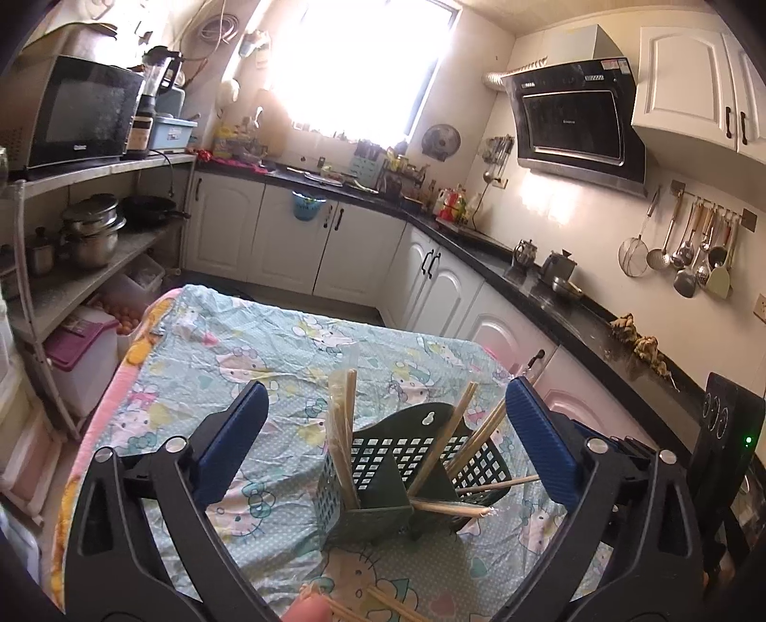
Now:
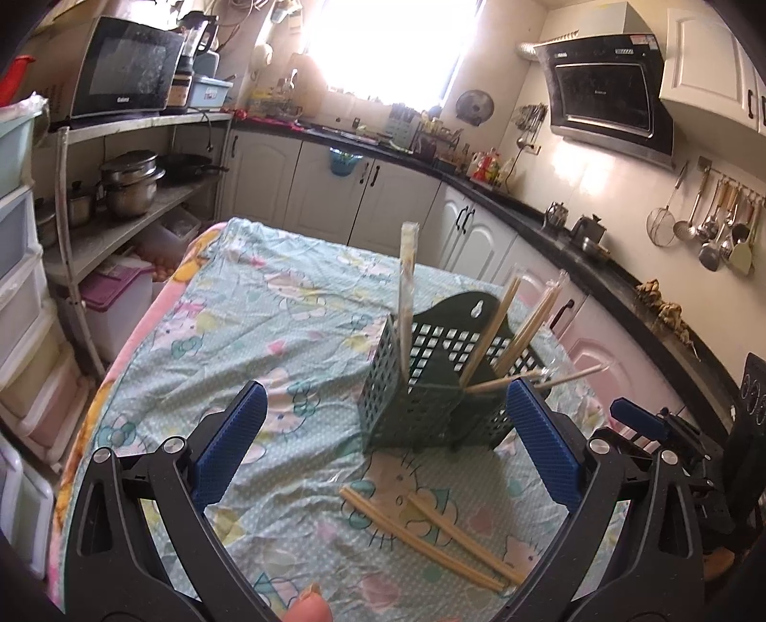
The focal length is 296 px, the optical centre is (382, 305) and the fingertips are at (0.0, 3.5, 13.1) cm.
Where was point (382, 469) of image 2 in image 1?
[340, 566]
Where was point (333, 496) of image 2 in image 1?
[294, 592]
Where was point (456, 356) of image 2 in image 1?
[409, 458]
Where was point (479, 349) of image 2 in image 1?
[433, 453]
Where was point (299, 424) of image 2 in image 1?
[256, 525]
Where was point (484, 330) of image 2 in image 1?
[438, 434]
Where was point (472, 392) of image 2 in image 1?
[421, 509]
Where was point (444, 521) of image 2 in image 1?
[405, 608]
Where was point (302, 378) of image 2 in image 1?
[256, 477]
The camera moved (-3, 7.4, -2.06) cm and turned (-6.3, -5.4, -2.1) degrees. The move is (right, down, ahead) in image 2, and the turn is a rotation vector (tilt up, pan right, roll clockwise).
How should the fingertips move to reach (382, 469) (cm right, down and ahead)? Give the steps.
Match in image 1: (340, 566)
Lens distortion: too large to triangulate
Depth by eye ≈ 25.8 cm
Right of the camera ≈ 0.0 cm
Down from the camera ≈ 16.2 cm
From the fingertips = (right, down, depth) − fingertips = (0.0, 16.2, 25.8) − (0.0, 3.5, 13.1) = (0.0, 12.7, 12.7) cm
Between the fingers? no
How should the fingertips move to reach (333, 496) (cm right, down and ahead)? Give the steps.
Match in image 1: (294, 592)
Lens distortion: too large to triangulate
Depth by eye ≈ 21.9 cm
Right of the camera ≈ -4.3 cm
Down from the camera ≈ 16.9 cm
From the fingertips = (right, down, depth) − fingertips = (-4.3, 16.9, 21.9) − (0.0, 3.5, 13.1) = (-4.3, 13.4, 8.8) cm
Between the fingers? no
